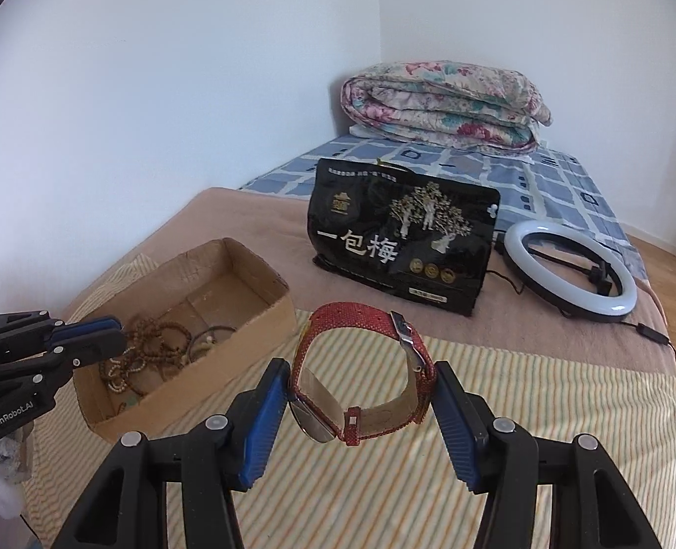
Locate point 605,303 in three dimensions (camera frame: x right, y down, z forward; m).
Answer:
(0.347, 0.035, 0.282)

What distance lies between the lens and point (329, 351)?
31.6 cm

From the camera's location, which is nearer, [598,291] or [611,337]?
[611,337]

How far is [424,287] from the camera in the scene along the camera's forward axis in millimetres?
349

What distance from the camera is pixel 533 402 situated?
235 mm

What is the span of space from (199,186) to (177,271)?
14.98 inches

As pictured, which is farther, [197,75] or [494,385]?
[197,75]

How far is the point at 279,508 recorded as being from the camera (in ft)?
0.62

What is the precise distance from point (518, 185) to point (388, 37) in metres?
1.07

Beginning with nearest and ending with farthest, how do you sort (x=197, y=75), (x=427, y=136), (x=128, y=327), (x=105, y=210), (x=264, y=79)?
(x=128, y=327)
(x=105, y=210)
(x=197, y=75)
(x=264, y=79)
(x=427, y=136)

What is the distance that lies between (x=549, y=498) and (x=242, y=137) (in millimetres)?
920

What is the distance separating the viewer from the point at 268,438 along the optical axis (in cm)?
8.4

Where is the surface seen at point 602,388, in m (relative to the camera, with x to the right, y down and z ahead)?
(0.291, 0.125, 0.223)

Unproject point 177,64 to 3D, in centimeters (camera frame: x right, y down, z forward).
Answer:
(-36.0, -46.1, 47.9)

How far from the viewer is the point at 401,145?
3.268 ft

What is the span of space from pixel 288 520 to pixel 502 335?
0.30m

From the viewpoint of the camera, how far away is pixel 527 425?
0.22m

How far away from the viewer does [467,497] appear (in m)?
0.18

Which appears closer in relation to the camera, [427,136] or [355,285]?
[355,285]

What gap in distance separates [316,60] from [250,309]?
942 mm

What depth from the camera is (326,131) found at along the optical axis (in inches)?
42.23

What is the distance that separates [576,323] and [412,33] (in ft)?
4.84

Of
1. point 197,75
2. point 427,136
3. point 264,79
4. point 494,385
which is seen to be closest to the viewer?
point 494,385
